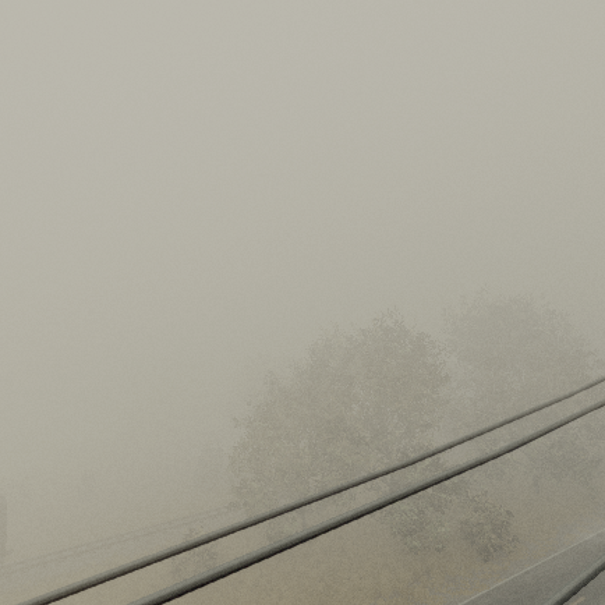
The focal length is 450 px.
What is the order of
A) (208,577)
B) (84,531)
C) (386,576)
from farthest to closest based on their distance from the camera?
(84,531) > (386,576) > (208,577)

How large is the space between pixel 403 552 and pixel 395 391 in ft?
33.0

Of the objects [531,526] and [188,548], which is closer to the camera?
[188,548]

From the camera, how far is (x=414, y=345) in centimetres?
3044

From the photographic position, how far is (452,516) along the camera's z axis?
3459 cm

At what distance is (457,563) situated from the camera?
2707cm

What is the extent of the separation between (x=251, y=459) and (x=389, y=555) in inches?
422

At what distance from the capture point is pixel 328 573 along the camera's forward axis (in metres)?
27.4

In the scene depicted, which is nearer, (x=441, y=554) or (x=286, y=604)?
(x=286, y=604)

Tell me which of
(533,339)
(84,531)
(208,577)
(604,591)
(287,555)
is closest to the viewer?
(208,577)

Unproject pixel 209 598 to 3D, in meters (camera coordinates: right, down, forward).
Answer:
(-5.19, 16.66, 25.73)

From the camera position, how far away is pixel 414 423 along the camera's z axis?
3495 cm

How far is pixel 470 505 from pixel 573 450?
1167 cm

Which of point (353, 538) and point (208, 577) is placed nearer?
point (208, 577)

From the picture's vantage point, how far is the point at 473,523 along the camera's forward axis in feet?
95.6

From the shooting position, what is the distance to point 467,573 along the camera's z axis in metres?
25.9
